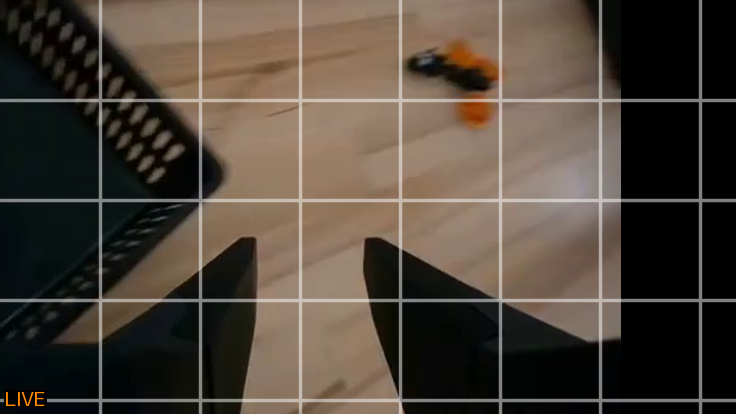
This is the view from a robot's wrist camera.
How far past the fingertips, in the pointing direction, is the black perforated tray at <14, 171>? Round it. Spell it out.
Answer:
seven centimetres
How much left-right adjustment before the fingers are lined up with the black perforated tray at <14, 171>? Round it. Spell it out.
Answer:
left twelve centimetres
